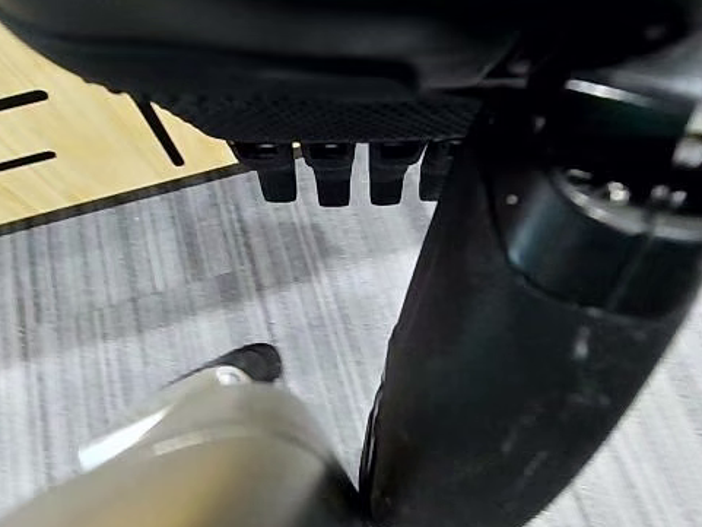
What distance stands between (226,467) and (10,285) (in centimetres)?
73.5

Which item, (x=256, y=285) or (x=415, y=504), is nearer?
(x=415, y=504)

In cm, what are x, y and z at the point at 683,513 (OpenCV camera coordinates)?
(41.9, 31.4, 55.0)

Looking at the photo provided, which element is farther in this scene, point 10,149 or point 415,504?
point 10,149

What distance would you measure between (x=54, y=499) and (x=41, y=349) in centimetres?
65.6

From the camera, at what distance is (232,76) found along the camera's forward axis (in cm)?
6.2

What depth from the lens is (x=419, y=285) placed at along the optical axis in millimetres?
64

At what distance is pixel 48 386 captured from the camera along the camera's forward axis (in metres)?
0.603

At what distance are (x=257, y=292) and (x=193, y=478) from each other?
22.72 inches

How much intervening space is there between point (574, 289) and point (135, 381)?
65.9 cm

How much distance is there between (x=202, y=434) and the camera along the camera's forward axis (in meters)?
0.102

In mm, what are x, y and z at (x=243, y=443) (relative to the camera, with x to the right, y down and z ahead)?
(-23, 38, 94)

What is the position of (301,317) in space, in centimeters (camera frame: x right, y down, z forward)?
(-7.0, 7.7, 63.3)

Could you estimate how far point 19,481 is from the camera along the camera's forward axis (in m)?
0.565

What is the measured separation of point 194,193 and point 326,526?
2.240ft

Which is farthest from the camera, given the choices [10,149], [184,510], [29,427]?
[29,427]

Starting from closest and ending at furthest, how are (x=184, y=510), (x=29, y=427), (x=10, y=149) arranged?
(x=184, y=510) → (x=10, y=149) → (x=29, y=427)

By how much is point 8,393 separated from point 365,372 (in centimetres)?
47.8

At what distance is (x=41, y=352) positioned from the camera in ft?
2.027

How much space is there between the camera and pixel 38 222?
0.681m

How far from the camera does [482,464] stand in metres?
0.069

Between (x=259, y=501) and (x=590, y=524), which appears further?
(x=590, y=524)

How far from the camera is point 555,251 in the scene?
45 millimetres
